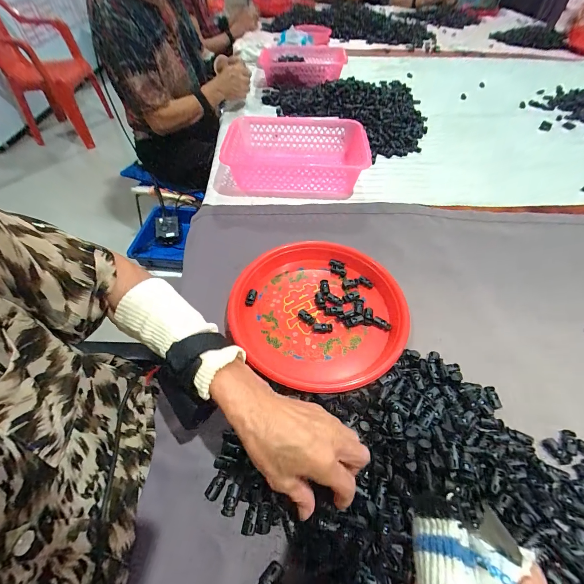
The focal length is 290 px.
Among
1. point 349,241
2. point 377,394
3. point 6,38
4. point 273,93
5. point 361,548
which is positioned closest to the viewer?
point 361,548

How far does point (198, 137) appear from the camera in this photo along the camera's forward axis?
2.848 ft

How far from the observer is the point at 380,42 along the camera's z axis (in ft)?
4.601

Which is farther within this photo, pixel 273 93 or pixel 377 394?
pixel 273 93

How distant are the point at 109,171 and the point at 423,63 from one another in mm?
1875

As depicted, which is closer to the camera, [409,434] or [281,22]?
[409,434]

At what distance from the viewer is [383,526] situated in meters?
0.266

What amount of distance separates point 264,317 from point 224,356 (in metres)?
0.172

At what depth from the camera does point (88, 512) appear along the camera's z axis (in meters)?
0.249

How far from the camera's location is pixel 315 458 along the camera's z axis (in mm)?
230

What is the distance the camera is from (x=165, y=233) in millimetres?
933

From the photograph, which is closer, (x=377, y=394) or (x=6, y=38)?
(x=377, y=394)

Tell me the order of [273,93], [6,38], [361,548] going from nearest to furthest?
[361,548] → [273,93] → [6,38]

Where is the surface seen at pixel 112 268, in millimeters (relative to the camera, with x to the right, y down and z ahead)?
(-177, -23, 280)

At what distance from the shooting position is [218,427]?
0.339 m

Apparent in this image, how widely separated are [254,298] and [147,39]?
0.782 m

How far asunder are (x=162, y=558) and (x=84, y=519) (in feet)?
0.286

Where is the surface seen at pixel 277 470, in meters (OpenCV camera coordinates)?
(-0.012, 0.147, 0.235)

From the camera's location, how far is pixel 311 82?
1.058 m

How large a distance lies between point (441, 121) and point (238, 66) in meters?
0.641

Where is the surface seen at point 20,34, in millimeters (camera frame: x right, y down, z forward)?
(-1621, -1536, 1703)

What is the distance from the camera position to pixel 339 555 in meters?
0.269

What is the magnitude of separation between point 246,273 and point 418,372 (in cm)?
28.4
